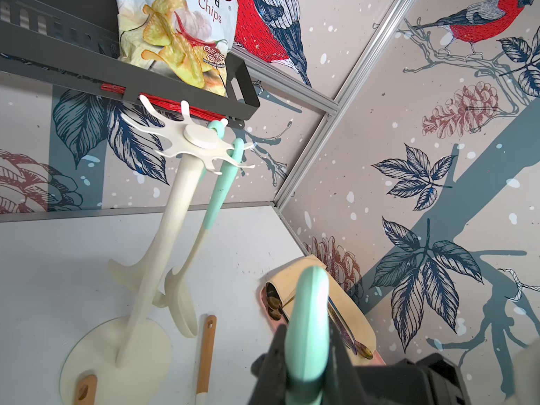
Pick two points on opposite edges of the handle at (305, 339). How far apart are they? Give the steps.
Actual span ≈ 1.3 cm
Edges: (285, 339), (329, 339)
Apparent span = 329 - 285 = 44 px
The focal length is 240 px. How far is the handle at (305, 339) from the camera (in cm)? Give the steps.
Distance from the camera = focal length · actual span / apparent span = 240 · 1.3 / 44 = 7.1 cm
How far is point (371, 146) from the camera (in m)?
0.747
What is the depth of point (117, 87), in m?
0.304
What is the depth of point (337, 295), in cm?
74.3
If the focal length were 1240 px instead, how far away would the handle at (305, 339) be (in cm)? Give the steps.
Distance from the camera = focal length · actual span / apparent span = 1240 · 1.3 / 44 = 36.6 cm
